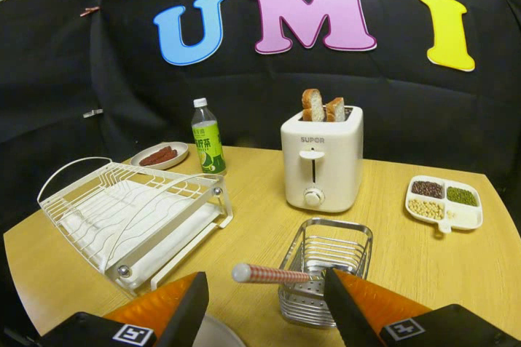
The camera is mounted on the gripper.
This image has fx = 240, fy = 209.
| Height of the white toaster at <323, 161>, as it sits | 6.5 inches |
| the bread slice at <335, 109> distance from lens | 15.0 inches |
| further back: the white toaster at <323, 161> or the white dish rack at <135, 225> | the white dish rack |
